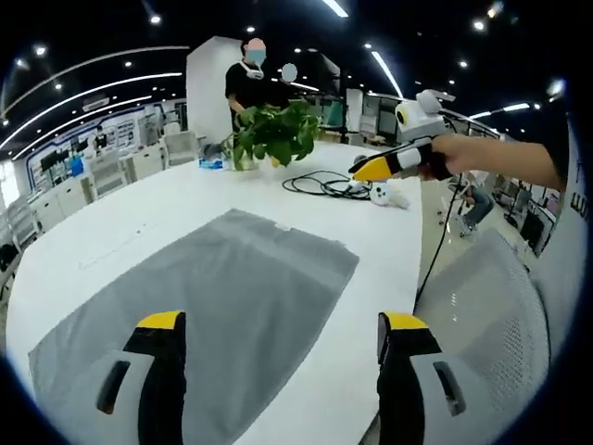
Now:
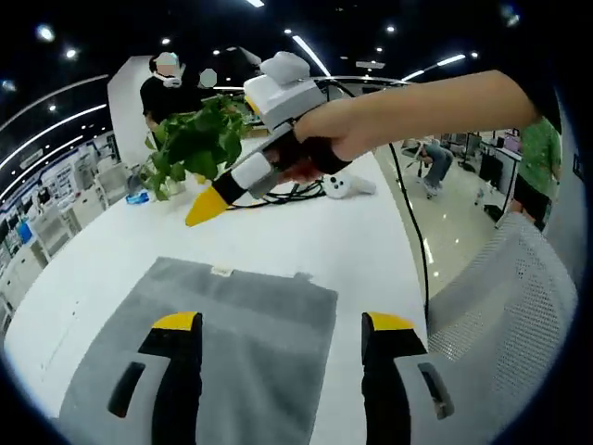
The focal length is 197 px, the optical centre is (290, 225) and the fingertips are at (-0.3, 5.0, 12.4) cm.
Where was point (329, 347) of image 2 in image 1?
[346, 284]
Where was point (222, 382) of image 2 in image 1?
[265, 290]
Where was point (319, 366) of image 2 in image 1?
[336, 294]
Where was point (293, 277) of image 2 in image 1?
[333, 242]
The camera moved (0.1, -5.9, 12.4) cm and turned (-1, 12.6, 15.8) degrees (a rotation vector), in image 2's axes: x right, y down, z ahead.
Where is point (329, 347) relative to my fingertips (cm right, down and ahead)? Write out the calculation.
In image 1: (346, 284)
Lens distortion: too large to triangulate
Estimated depth ≈ 18.2 cm
Right of the camera ≈ 4.2 cm
Down from the camera ≈ 13.3 cm
From the fingertips = (right, down, depth) − fingertips = (4.2, 13.3, 18.2) − (-0.3, 5.0, 12.4) = (4.5, 8.3, 5.8) cm
Would closing now pinch that exact spot? no
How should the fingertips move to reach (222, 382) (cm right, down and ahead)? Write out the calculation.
In image 1: (265, 290)
Lens distortion: too large to triangulate
Estimated depth ≈ 14.8 cm
Right of the camera ≈ -7.1 cm
Down from the camera ≈ 16.5 cm
From the fingertips = (right, down, depth) − fingertips = (-7.1, 16.5, 14.8) − (-0.3, 5.0, 12.4) = (-6.8, 11.5, 2.4) cm
Would closing now pinch that exact spot? no
